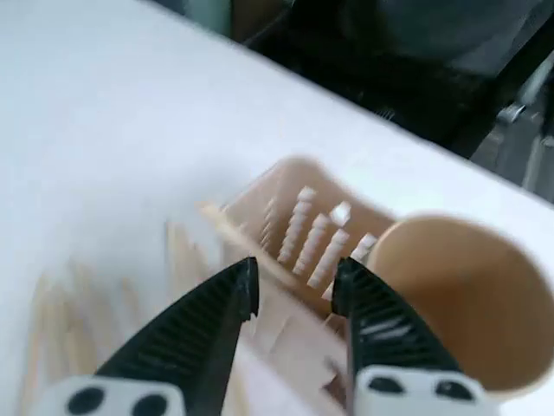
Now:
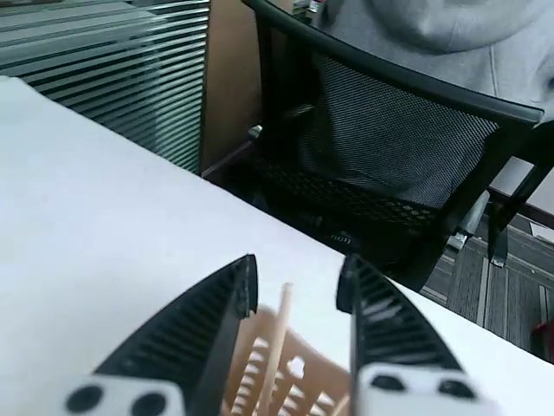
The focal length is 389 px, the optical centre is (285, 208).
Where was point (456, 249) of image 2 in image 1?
[507, 123]
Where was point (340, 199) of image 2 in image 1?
[384, 71]
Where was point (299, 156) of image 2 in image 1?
[339, 22]
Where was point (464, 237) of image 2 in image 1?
[517, 110]
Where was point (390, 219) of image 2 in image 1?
[438, 92]
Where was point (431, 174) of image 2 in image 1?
[489, 37]
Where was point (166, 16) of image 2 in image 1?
out of view
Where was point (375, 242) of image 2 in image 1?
[418, 118]
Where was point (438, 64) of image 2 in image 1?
out of view
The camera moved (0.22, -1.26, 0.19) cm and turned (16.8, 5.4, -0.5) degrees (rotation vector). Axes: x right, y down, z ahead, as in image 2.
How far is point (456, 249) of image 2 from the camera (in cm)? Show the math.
Match in image 1: (507, 123)
Lens distortion: small
Corrected for the turn = (507, 123) rotated by (-16.8, -5.4, 0.5) degrees = (457, 241)
Disparity in y = 241 - 249 = -8 px, too small to triangulate
Depth ~ 73.8 cm
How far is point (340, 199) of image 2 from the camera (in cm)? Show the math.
Match in image 1: (384, 71)
Lens distortion: small
Corrected for the turn = (384, 71) rotated by (-16.8, -5.4, 0.5) degrees = (342, 192)
Disparity in y = 192 - 199 = -7 px, too small to triangulate
Depth ~ 81.7 cm
